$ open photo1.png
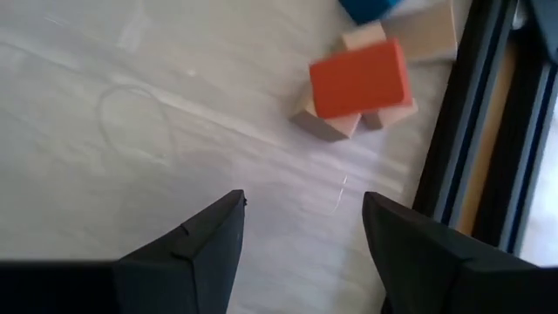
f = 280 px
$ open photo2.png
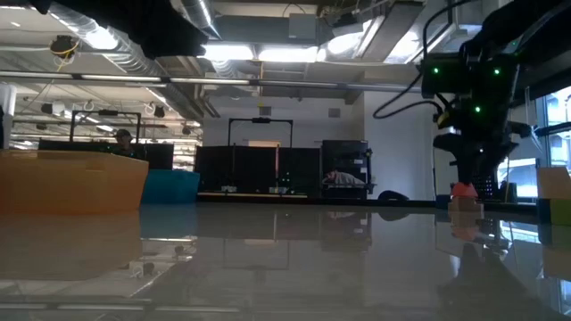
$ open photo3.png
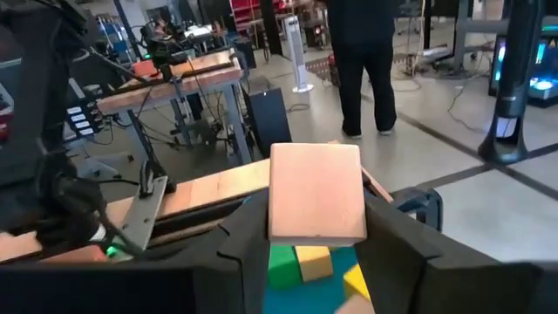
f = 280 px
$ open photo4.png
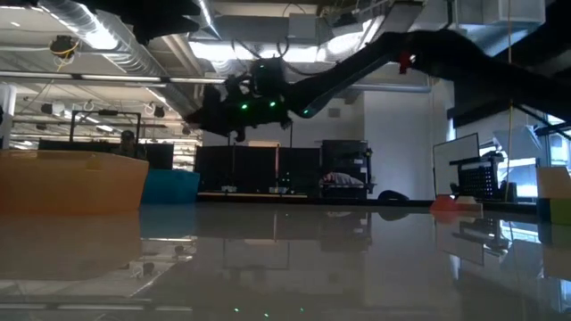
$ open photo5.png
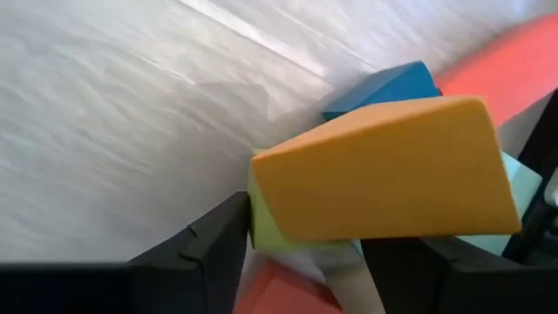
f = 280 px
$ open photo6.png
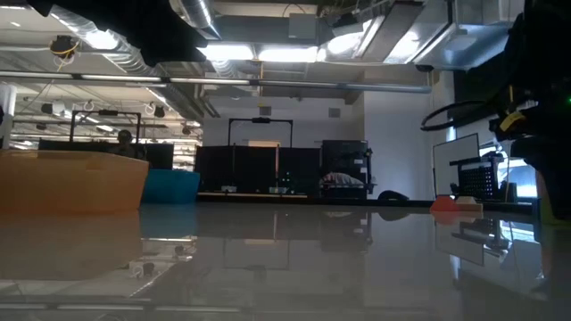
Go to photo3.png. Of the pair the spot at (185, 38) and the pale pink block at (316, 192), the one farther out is the spot at (185, 38).
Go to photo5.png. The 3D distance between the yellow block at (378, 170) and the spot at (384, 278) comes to 0.043 m.
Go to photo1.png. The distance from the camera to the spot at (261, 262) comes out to 0.174 m.
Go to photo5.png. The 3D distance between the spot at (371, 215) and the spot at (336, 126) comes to 0.026 m.
